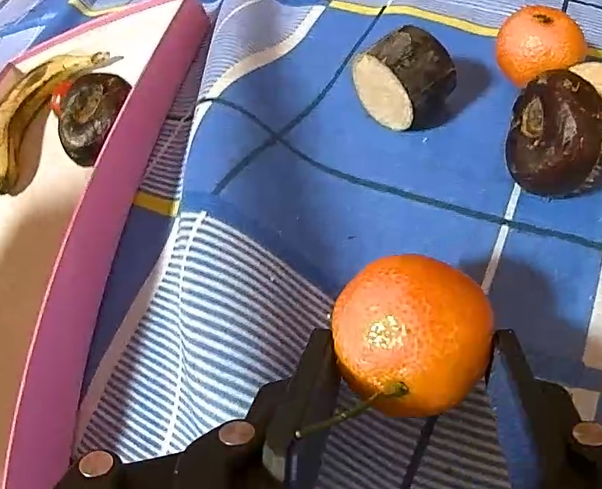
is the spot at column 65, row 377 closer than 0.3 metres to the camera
yes
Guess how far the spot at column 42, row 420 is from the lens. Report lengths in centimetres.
13.7 centimetres
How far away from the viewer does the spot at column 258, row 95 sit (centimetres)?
19.5 centimetres
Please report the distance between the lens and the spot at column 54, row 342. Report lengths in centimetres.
14.9 centimetres
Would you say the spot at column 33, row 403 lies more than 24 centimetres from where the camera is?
no
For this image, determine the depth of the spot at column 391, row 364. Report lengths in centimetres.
10.1 centimetres
